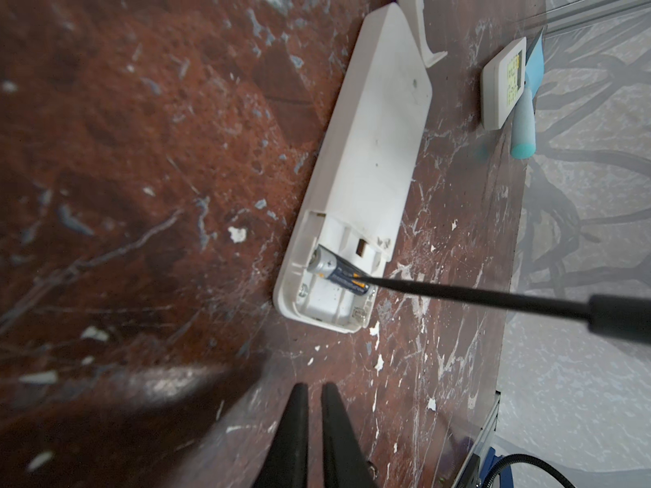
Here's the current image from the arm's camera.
**What's the depth to the spot at 129,358? A rough figure will do.**
7cm.

**ok so the spot at 597,99 and the spot at 463,325, which one is further away from the camera in this shot**
The spot at 597,99.

**Estimate the camera's range to the spot at 182,33. A rough figure will do.**
7cm.

**For this image, determine the depth of the spot at 444,453. A rough figure will do.**
32cm.

**Find the distance between the spot at 397,147 and the camera. A rough figure will do.**
12cm.

**depth from camera for the spot at 222,223
A rough figure will do.**
8cm.

**If I drew a straight line from the spot at 597,99 to the spot at 129,358, how long would it be? A rough figure will do.**
78cm.

